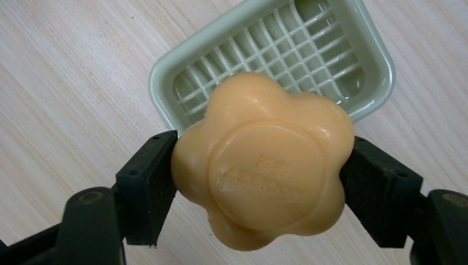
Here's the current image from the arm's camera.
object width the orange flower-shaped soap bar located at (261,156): 5.9 centimeters.
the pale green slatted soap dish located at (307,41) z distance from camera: 14.8 centimeters.
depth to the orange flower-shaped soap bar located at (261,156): 7.1 centimeters.
